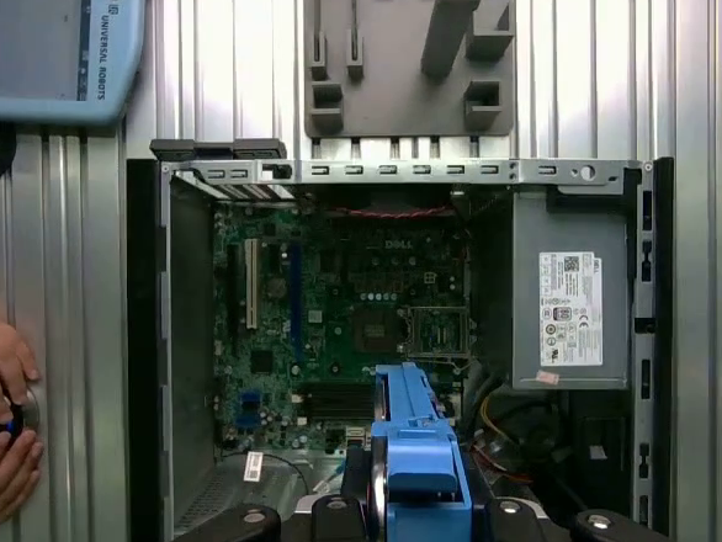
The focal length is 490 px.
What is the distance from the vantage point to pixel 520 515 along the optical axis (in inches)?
4.10

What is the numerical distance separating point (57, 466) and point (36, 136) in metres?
0.341

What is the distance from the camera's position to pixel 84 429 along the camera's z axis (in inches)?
19.66

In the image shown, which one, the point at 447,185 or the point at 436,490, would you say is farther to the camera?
the point at 447,185

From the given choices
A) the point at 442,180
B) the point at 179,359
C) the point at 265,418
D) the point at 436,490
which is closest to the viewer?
the point at 436,490

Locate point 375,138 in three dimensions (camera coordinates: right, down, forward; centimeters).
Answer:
(1.5, -13.3, 49.2)

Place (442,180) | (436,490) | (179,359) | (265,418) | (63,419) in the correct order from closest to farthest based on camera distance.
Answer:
(436,490) → (442,180) → (179,359) → (265,418) → (63,419)

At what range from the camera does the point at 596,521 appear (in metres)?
0.102

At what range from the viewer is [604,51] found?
48.8cm

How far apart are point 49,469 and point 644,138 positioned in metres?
0.697

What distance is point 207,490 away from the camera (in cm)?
42.2

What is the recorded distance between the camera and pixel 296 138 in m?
0.496

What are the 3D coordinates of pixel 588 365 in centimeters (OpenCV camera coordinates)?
(15.5, 6.4, 32.6)

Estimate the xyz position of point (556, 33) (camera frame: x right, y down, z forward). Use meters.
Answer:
(0.197, -0.239, 0.490)

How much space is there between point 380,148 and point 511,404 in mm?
287

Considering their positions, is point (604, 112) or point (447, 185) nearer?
point (447, 185)

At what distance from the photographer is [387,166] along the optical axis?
31.9cm

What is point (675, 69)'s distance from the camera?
485mm

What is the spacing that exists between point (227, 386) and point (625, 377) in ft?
1.139

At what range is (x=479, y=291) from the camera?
1.430 feet

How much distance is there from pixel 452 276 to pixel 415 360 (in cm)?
8.8

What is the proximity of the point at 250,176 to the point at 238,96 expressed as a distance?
0.715 feet

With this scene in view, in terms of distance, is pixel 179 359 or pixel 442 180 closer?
pixel 442 180
